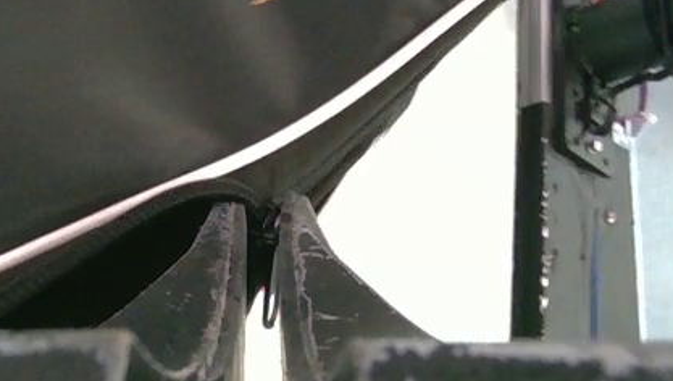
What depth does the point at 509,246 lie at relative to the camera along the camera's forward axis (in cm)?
44.0

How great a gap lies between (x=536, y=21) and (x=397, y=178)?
0.671ft

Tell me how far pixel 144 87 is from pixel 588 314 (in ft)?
1.331

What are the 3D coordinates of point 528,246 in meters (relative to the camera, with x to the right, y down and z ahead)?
(0.121, 0.034, 0.460)

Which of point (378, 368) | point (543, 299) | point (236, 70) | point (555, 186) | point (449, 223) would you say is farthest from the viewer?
point (555, 186)

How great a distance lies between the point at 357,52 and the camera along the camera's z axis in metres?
0.166

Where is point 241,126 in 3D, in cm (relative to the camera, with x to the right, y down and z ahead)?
(-2.1, -1.4, 15.0)

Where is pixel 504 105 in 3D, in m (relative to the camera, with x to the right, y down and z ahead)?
(0.110, -0.057, 0.466)

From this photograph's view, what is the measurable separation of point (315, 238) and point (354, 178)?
24.1 cm

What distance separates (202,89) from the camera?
155mm

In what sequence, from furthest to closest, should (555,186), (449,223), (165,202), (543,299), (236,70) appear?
1. (555,186)
2. (543,299)
3. (449,223)
4. (236,70)
5. (165,202)

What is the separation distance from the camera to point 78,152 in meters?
0.138

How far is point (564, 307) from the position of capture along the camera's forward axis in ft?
1.529

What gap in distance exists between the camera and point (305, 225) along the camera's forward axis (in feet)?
0.400

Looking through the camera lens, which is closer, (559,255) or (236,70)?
(236,70)

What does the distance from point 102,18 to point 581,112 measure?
0.417 meters

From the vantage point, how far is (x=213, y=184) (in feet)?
0.446

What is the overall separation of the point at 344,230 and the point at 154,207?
0.218m

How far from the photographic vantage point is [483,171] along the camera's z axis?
43.5cm

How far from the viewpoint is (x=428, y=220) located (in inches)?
15.40

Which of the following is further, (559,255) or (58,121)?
(559,255)

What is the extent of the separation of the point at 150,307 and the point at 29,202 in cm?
5.7

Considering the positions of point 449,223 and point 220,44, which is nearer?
point 220,44
